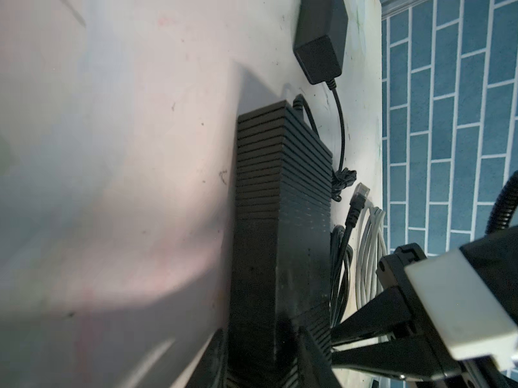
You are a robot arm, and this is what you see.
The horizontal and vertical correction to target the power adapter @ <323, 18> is 46 millimetres right and 132 millimetres up.
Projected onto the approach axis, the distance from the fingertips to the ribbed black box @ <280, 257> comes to 16 millimetres.
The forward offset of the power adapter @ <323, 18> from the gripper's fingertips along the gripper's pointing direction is 128 millimetres.
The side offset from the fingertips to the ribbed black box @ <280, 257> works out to 10 millimetres right.
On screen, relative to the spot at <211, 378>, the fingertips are higher.
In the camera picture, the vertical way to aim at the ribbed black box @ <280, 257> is up.
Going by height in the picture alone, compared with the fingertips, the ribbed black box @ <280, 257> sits higher.
